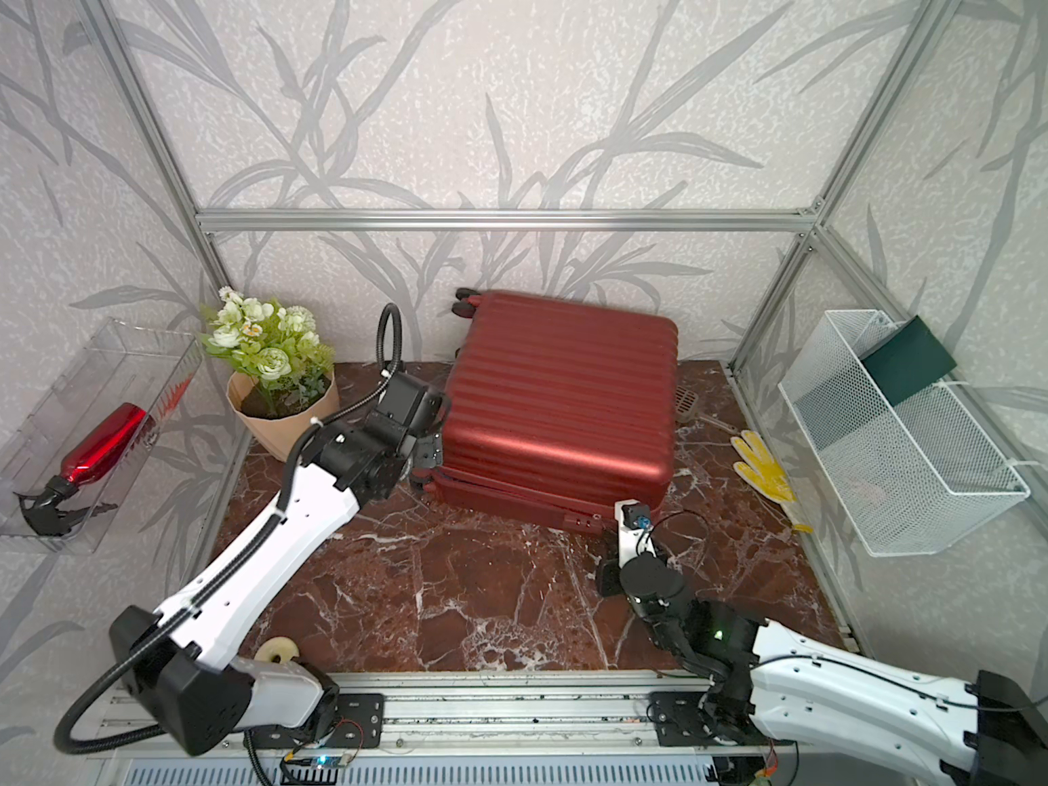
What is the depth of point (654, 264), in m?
1.07
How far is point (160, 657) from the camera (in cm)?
44.4
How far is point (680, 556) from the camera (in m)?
0.92
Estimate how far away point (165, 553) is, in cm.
90.4
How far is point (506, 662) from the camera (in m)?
0.81
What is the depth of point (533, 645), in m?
0.82
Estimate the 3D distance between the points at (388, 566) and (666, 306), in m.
0.83
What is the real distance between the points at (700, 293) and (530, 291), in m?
0.39
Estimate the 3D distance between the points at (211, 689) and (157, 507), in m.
0.61
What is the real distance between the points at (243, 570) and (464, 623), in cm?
50.5
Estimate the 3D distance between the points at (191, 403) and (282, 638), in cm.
49.2
